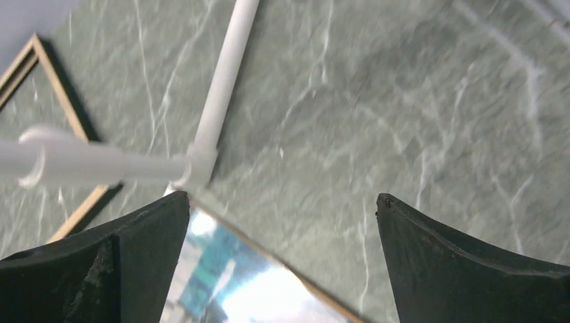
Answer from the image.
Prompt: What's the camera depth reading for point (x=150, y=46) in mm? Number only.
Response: 450

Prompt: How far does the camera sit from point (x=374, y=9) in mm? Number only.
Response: 323

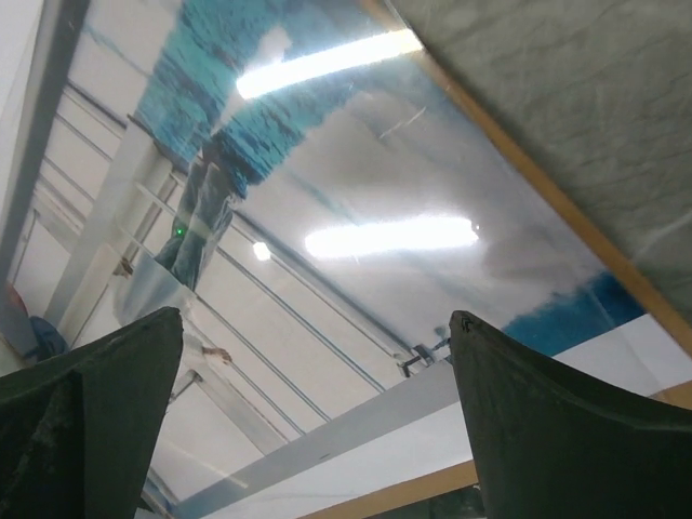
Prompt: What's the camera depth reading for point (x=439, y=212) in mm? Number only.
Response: 167

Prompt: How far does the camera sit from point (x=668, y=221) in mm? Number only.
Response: 140

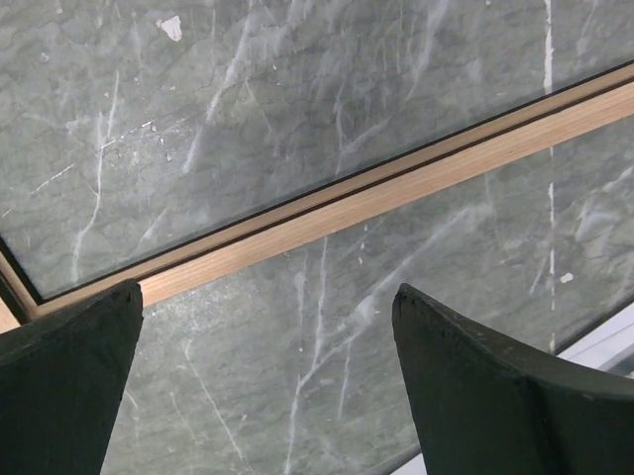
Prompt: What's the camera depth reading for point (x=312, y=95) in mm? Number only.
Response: 216

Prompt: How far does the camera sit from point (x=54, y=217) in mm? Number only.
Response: 221

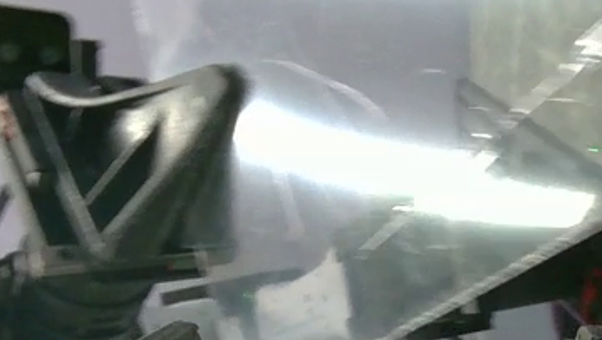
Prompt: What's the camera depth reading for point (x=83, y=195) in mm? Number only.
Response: 290

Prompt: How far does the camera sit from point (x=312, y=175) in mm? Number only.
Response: 235

